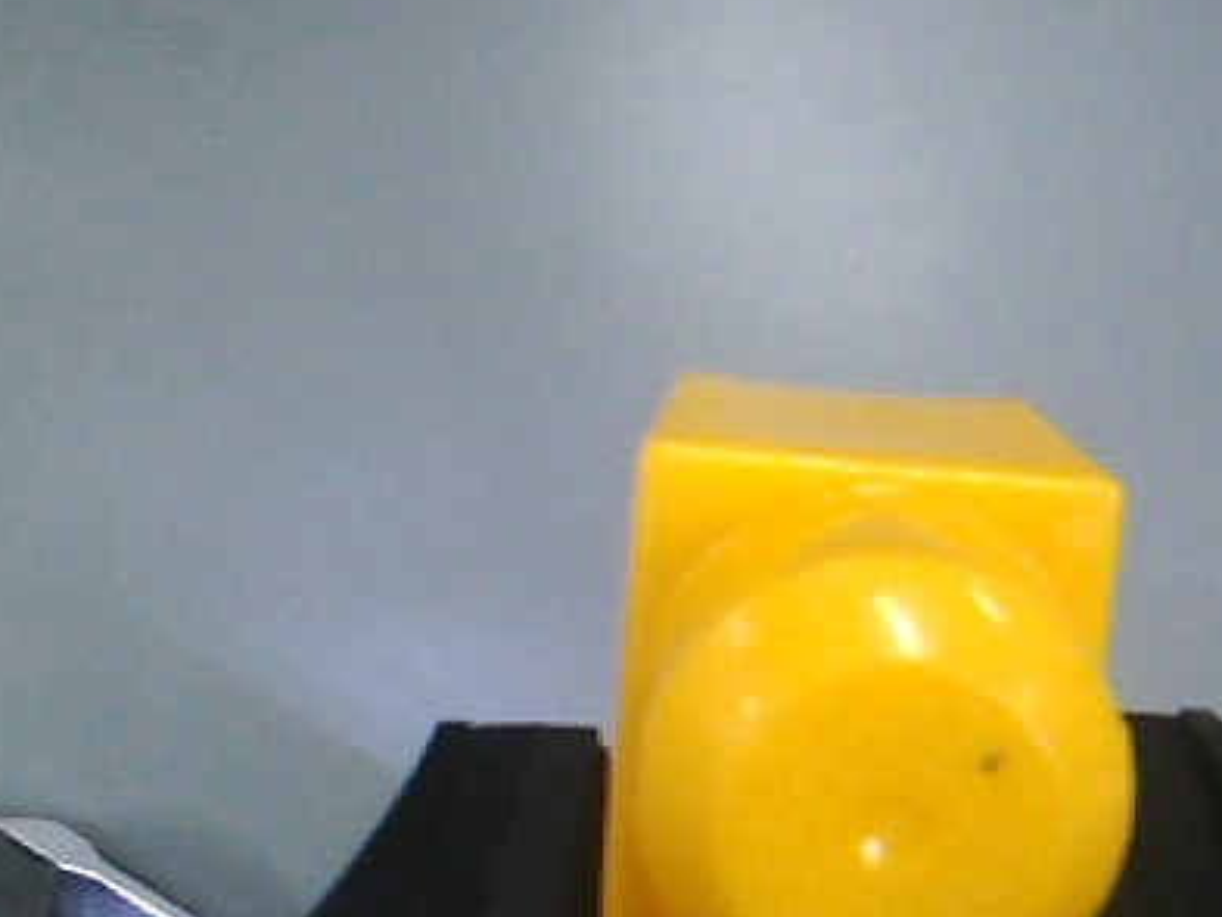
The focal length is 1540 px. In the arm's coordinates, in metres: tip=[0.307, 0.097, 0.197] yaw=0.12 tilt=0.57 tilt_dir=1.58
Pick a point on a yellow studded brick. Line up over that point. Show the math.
Yellow studded brick: at (872, 629)
Where the gripper would land: (820, 811)
Offset right in the picture ≈ 0.001 m
Offset up in the picture ≈ 0.013 m
Picture right, in the arm's axes = (cos(yaw), sin(yaw)) = (cos(0.12), sin(0.12)) = (0.993, 0.120)
Picture up, in the arm's axes = (-sin(yaw), cos(yaw)) = (-0.120, 0.993)
Move = offset right * picture right + offset up * picture up = 0.001 * (0.993, 0.120) + 0.013 * (-0.120, 0.993) = (-0.001, 0.013) m
New position = tip + move = (0.307, 0.097) + (-0.001, 0.013) = (0.306, 0.110) m
Distance to move = sqrt((-0.001)^2 + 0.013^2) = 0.013 m
Lined up before moving (within 0.02 m)? 0.013 < 0.02, so yes
